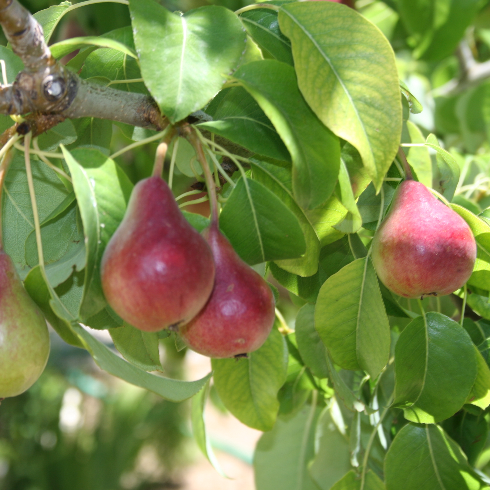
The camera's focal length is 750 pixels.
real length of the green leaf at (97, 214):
83 mm
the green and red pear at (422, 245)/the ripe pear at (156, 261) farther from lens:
The green and red pear
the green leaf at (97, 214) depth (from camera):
379 mm
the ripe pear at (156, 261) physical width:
53 mm
